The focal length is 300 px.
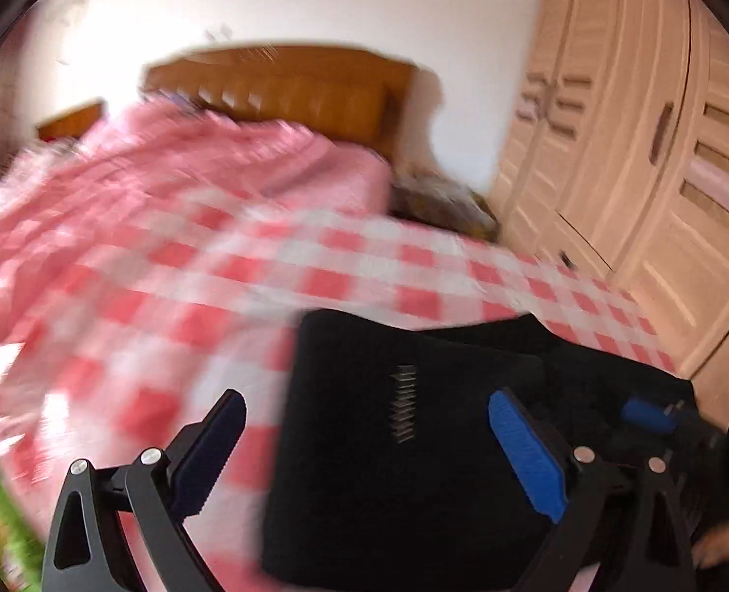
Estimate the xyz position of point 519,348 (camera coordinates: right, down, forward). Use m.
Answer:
(0.182, 0.060, 0.319)

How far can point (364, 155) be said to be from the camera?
52.58 inches

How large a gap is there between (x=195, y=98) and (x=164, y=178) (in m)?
1.278

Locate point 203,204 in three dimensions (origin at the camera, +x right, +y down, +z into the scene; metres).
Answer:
(-0.279, -0.161, 0.460)

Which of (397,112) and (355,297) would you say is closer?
(355,297)

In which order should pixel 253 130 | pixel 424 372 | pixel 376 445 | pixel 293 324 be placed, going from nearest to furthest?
pixel 376 445 → pixel 424 372 → pixel 293 324 → pixel 253 130

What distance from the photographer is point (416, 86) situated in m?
1.383

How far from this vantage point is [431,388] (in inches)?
9.30

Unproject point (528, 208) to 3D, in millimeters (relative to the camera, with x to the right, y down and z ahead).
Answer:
(739, -403, 1195)

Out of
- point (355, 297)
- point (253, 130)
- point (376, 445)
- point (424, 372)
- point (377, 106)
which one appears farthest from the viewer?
point (377, 106)

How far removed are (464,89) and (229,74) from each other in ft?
4.372

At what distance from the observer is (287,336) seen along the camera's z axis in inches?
11.53

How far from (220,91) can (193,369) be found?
5.844 feet

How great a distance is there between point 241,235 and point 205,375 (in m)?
0.256

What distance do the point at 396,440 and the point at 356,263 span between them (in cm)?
25.7

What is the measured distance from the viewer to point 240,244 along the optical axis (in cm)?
41.0

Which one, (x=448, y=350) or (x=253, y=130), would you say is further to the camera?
(x=253, y=130)

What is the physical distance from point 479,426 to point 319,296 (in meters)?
0.219

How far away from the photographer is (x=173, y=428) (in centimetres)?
19.4

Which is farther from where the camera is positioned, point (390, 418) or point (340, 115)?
point (340, 115)

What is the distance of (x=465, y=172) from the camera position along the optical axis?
167.3cm

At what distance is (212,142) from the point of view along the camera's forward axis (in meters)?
1.057

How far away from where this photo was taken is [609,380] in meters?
0.295
